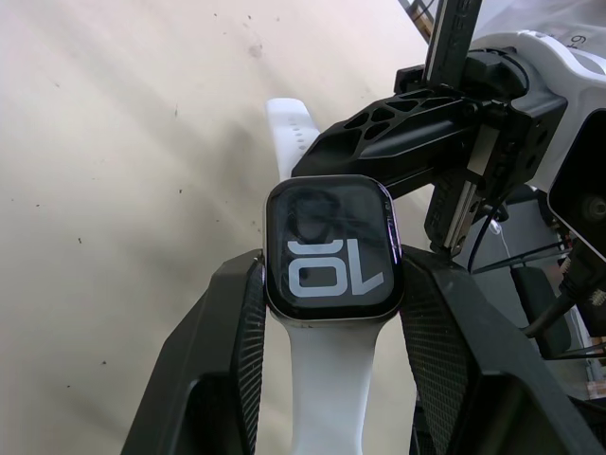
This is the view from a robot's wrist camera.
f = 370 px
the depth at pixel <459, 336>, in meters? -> 0.060 meters.
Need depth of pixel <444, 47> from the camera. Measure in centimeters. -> 13.5 centimeters.
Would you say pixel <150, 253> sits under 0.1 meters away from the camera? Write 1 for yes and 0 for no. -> 0
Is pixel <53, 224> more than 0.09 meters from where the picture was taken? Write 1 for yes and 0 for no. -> 1
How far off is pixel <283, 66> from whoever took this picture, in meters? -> 0.293 meters.
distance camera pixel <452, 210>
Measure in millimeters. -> 158 millimeters.
